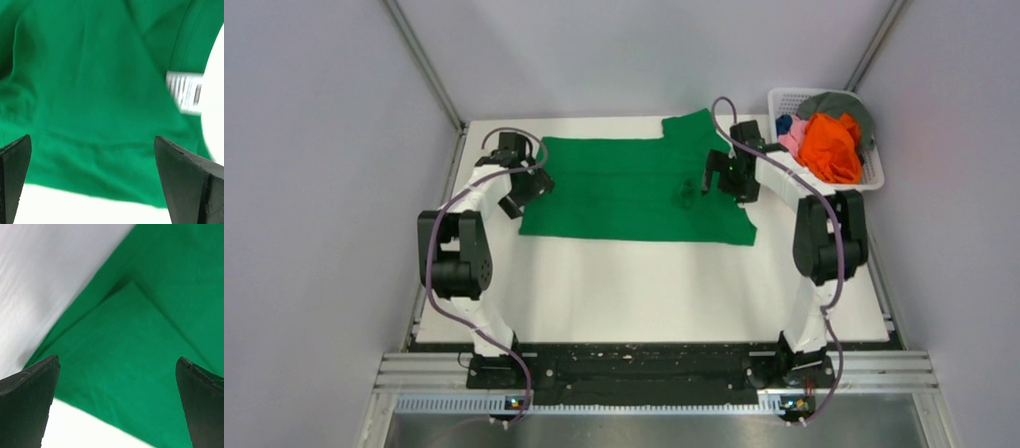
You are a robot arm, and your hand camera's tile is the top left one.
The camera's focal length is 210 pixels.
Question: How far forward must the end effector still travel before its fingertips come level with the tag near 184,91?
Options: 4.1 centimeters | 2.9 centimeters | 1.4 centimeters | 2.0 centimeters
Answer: 4.1 centimeters

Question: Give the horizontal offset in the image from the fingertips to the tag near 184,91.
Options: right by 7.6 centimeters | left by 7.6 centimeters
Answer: right by 7.6 centimeters

